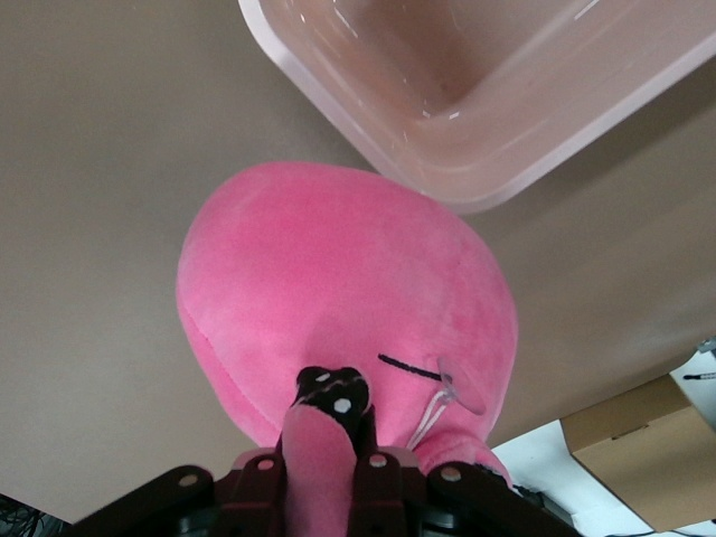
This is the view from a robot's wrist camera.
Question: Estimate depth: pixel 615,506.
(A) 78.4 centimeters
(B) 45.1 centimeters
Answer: A

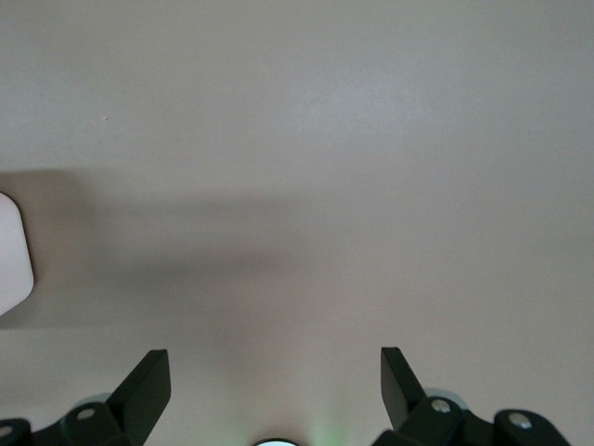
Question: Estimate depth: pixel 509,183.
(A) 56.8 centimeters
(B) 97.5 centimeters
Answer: A

